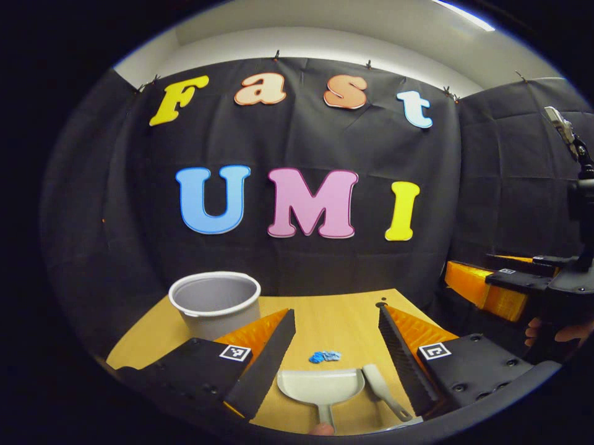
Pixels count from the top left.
(1) In this picture, how far from the camera is the spot at pixel (290, 204)?
Solution: 68.3 cm
(2) From where this photo was taken, how far away is the spot at pixel (412, 311)?
Solution: 52.3 cm
(3) How far does the camera sit from the spot at pixel (340, 203)?
Solution: 69.0 cm
(4) The spot at pixel (236, 143) — depth?
Solution: 65.5 cm
